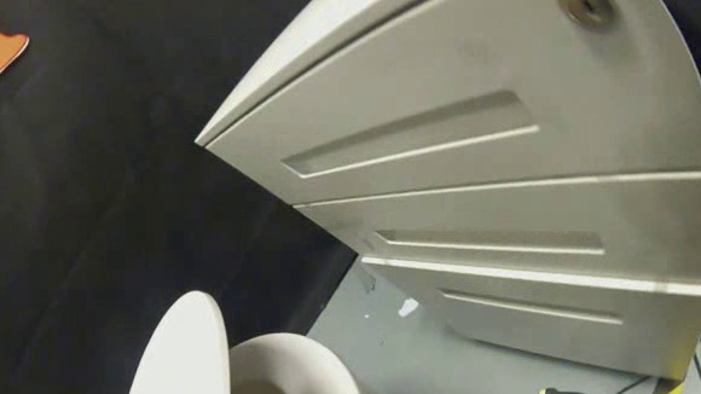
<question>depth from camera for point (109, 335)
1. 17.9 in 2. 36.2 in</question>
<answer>2.</answer>
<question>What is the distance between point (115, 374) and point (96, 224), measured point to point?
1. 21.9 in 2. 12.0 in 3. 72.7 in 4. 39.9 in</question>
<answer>1.</answer>
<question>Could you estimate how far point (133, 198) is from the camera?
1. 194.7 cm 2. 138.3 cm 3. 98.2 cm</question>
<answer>3.</answer>
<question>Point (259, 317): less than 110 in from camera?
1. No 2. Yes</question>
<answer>2.</answer>
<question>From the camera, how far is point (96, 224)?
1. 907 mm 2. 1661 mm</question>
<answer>1.</answer>
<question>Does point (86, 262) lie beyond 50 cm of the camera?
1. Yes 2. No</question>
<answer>1.</answer>
